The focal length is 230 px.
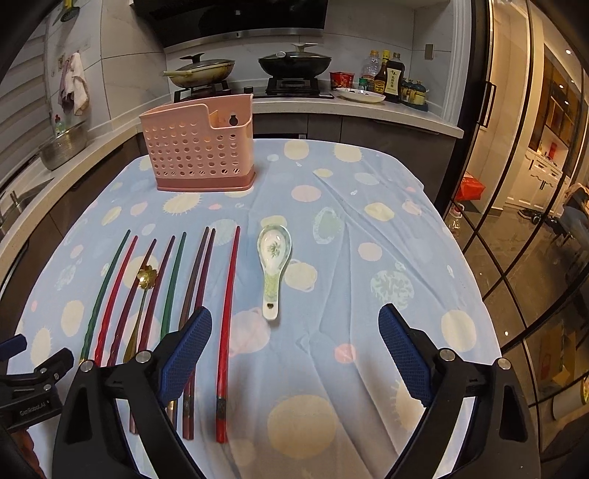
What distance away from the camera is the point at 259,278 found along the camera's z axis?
230 mm

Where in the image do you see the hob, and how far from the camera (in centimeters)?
(292, 93), 76.6 centimeters

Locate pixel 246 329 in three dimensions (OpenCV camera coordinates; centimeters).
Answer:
(-4.4, 7.2, 18.9)

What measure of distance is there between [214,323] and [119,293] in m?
0.131

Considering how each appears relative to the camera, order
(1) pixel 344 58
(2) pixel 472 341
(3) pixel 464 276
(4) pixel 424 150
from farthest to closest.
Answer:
(1) pixel 344 58
(4) pixel 424 150
(3) pixel 464 276
(2) pixel 472 341

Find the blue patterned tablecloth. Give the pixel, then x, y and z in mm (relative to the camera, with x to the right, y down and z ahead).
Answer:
(349, 227), at (69, -26, 288)

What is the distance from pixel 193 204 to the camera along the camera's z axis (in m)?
0.317

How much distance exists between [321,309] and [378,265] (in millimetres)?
87

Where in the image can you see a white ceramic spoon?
[271,258]

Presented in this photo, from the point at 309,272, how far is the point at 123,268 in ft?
0.755

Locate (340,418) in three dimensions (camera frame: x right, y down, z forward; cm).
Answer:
(3.4, 13.0, 13.6)

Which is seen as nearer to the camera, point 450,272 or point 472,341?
point 472,341

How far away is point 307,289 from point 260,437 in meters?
0.144

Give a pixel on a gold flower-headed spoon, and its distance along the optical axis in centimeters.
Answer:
[145, 275], 21.2 centimeters

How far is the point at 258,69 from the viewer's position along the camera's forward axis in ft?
3.177

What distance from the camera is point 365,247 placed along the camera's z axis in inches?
10.38

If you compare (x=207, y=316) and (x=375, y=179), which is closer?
(x=207, y=316)

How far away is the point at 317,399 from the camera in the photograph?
0.148 meters

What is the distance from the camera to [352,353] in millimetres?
176

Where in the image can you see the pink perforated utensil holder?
[198,146]

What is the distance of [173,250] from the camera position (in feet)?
0.827

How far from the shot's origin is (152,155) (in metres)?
0.306
